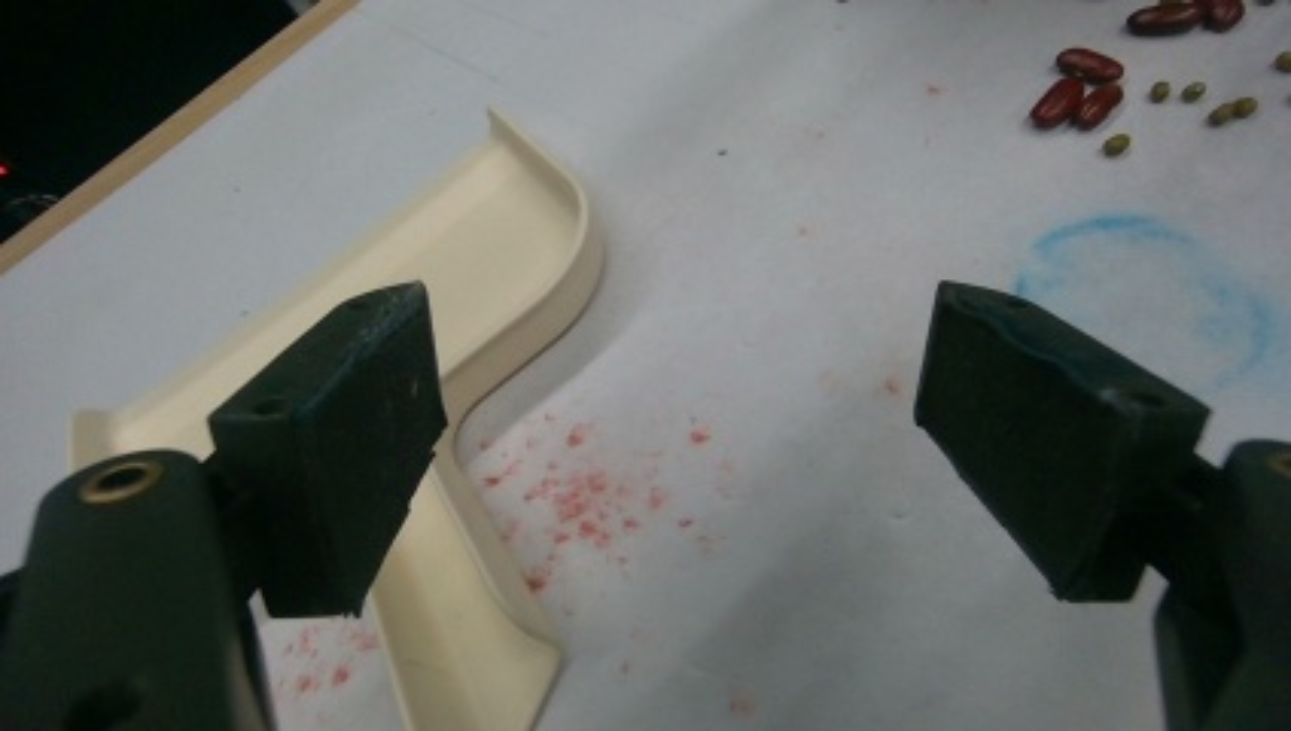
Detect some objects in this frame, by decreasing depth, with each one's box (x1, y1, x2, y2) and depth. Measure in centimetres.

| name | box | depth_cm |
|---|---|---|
| cream plastic dustpan | [70, 113, 603, 731] | 21.4 |
| red kidney bean | [1057, 49, 1124, 82] | 17.3 |
| red kidney bean | [1029, 79, 1084, 128] | 17.1 |
| red kidney bean | [1072, 85, 1124, 131] | 16.7 |

